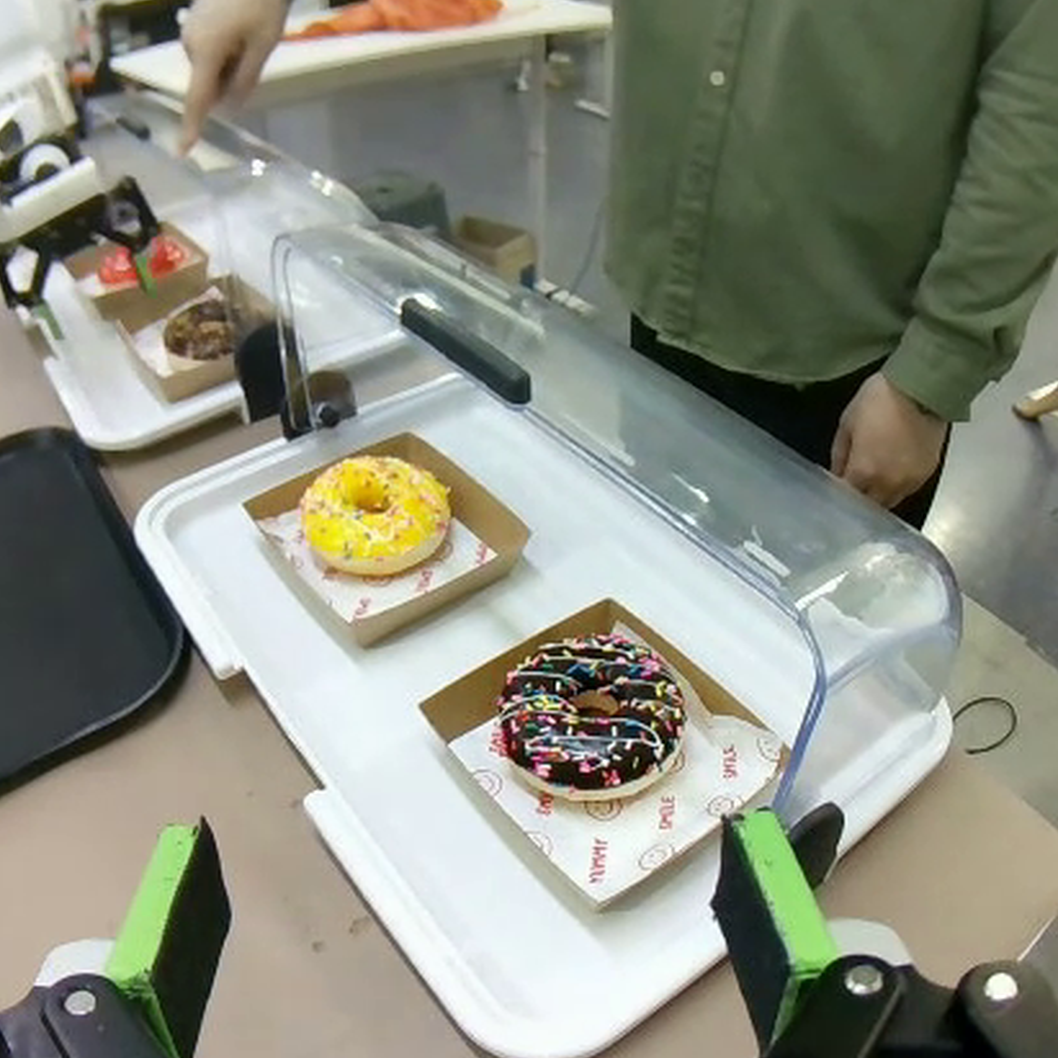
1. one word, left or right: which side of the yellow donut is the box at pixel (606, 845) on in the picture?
right
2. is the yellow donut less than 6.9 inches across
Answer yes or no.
yes
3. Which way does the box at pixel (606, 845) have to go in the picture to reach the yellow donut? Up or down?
up
